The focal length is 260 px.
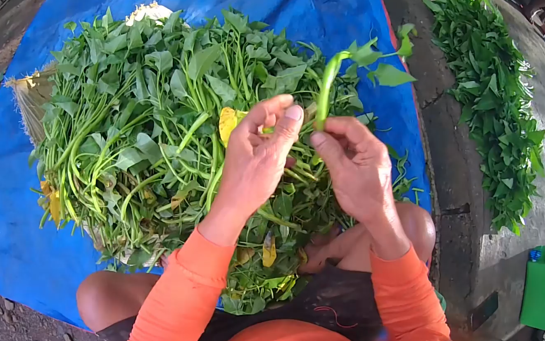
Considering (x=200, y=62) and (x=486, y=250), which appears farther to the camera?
(x=486, y=250)

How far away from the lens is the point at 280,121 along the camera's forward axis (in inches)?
11.34

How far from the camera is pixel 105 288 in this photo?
330 millimetres

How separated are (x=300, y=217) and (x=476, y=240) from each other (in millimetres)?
555

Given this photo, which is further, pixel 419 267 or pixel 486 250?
pixel 486 250

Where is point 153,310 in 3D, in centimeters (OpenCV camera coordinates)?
(-14.7, 17.0, 25.4)

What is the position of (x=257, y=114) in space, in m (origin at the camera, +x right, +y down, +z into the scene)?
(-0.018, -0.068, 0.305)

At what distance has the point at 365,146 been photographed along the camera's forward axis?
27.6 centimetres

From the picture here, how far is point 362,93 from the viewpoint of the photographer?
913mm

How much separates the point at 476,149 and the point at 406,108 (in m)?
0.368

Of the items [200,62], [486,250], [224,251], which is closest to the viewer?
[224,251]

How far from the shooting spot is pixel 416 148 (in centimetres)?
87.3

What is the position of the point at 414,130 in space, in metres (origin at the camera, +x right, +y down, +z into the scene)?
(0.558, -0.168, 0.884)

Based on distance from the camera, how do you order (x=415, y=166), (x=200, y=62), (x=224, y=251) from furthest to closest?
(x=415, y=166) → (x=200, y=62) → (x=224, y=251)

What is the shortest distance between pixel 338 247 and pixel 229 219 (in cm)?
34.4

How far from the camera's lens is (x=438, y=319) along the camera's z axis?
27.1cm

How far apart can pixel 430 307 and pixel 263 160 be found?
0.317 m

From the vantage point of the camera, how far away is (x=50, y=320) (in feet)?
2.022

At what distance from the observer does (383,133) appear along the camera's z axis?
882 millimetres

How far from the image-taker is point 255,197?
0.902 feet

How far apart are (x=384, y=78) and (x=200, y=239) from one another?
1.281 feet

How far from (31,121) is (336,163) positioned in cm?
104.7

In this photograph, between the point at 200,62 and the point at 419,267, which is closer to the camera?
the point at 419,267
